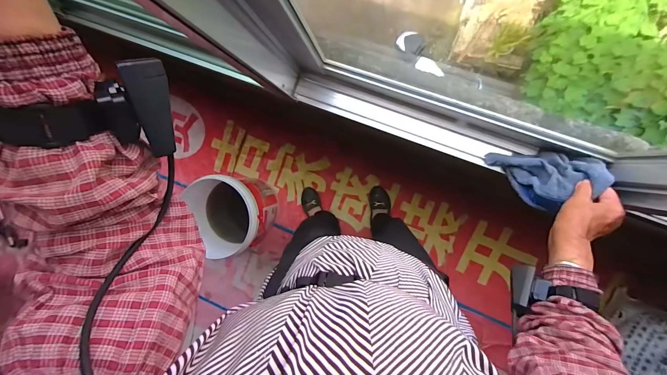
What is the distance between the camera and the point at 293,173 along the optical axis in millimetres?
1287

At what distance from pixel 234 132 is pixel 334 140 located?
45.8 cm

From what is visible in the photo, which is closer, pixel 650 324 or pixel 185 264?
pixel 185 264

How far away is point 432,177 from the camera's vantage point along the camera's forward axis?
122.7cm

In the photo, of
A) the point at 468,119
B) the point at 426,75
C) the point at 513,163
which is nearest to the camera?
the point at 513,163

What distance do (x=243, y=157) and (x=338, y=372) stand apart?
1.22 meters

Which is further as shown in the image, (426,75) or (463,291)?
(463,291)

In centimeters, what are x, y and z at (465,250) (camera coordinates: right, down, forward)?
(57.5, 27.6, 124.6)

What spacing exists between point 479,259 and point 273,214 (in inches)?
35.90

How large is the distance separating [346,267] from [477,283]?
1102 millimetres

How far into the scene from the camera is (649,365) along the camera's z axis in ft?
3.24

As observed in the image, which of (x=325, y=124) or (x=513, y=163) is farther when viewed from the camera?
(x=325, y=124)

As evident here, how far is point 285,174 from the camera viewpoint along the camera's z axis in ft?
4.24

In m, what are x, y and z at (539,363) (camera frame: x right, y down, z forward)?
(0.219, 0.187, 0.303)

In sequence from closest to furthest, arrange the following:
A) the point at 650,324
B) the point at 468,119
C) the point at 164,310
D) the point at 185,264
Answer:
the point at 164,310 → the point at 185,264 → the point at 468,119 → the point at 650,324

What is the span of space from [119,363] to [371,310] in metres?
0.19

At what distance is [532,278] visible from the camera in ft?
1.31

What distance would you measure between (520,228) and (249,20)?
1.24m

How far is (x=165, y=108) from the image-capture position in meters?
0.22

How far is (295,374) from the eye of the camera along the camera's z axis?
0.648 ft

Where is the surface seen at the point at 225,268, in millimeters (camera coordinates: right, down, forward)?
(-507, 381, 1343)

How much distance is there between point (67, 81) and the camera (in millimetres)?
182

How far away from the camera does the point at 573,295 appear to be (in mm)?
370
